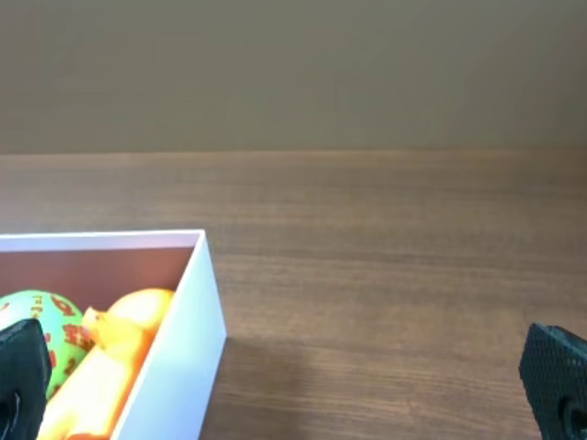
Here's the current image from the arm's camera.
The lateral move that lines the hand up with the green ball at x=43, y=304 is 142mm to the left.
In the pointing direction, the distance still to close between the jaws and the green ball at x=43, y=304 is 143mm.
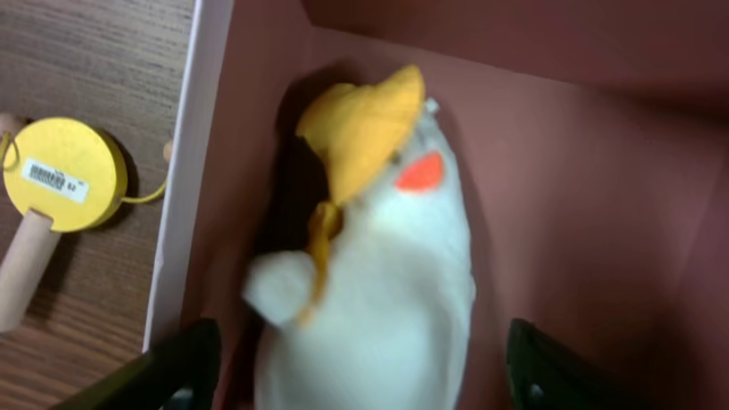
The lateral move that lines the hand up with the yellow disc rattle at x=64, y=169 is 132mm to the left.
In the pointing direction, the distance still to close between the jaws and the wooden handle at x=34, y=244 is 66mm.
